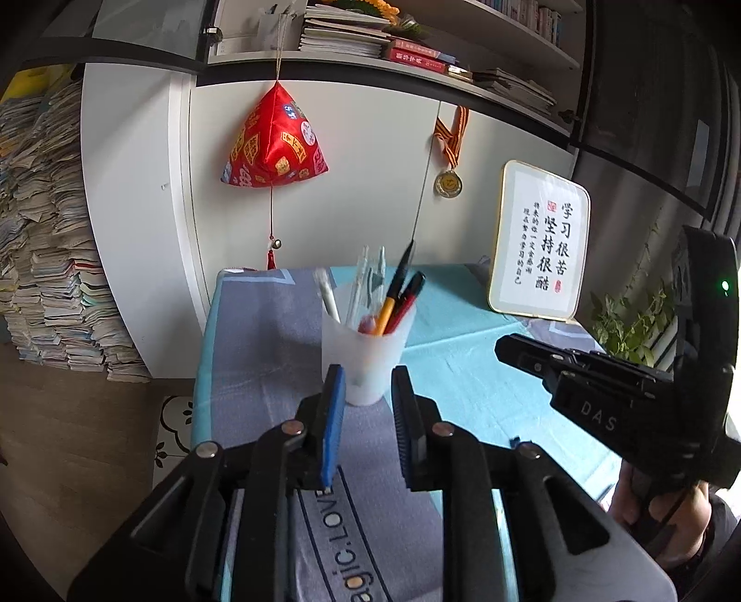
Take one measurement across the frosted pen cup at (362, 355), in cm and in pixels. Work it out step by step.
Physical span ≈ 6.7 cm
Opposite edges: (322, 356), (401, 355)
Span in pixels = √((401 − 322)² + (356 − 355)²) = 79 px
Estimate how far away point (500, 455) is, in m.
0.065
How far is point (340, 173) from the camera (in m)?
0.546
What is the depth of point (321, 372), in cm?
27.6
